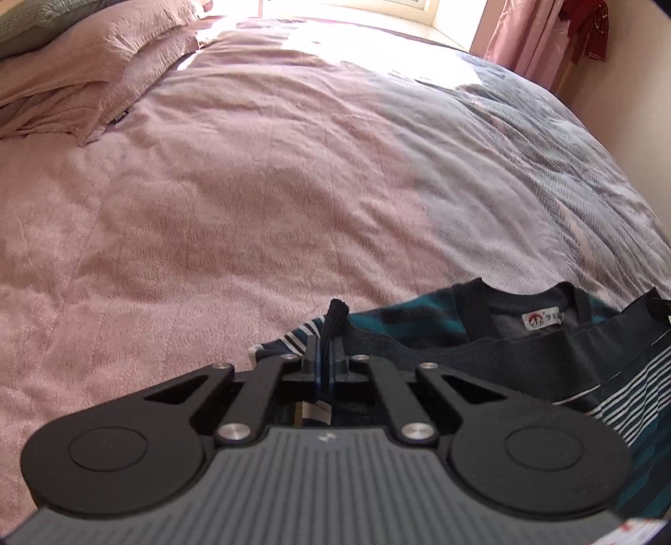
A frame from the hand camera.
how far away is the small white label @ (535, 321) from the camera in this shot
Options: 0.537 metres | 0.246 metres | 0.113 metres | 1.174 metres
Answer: 0.246 metres
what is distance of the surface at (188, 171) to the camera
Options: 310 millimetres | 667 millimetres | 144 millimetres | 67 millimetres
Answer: 310 millimetres
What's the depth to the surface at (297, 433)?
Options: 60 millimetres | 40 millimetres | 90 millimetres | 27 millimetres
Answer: 60 millimetres
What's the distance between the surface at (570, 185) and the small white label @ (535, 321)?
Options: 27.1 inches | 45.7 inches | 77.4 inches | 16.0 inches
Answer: 16.0 inches
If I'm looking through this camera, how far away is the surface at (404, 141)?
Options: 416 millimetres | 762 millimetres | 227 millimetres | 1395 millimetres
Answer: 416 millimetres
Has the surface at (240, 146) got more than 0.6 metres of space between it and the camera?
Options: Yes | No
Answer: No
